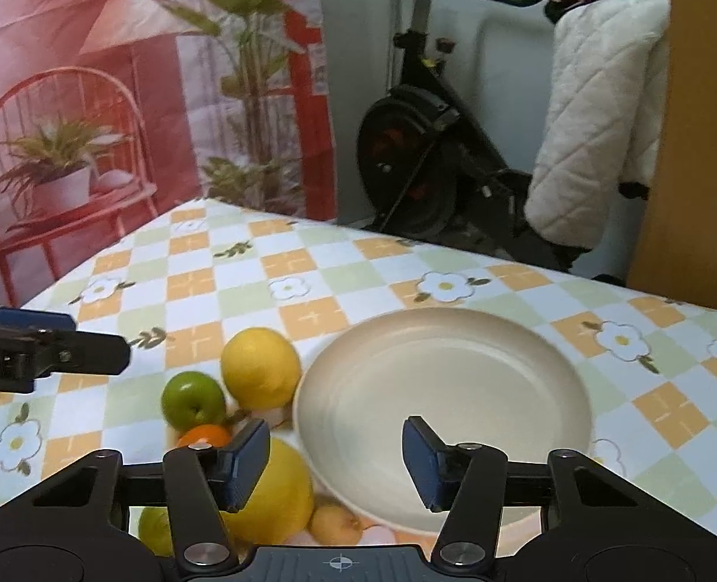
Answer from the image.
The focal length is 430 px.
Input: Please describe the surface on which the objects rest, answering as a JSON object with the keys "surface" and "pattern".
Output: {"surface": "table covered with a tablecloth", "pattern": "checkered with white flowers"}
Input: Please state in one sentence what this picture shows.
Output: The picture shows a black robotic gripper above a table with a checkered floral cloth, on which several fruits lie beside an empty cream-coloured plate, with an exercise bike in the background.
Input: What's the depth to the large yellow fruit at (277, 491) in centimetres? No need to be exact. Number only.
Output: 19
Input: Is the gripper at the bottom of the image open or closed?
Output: The gripper is open.
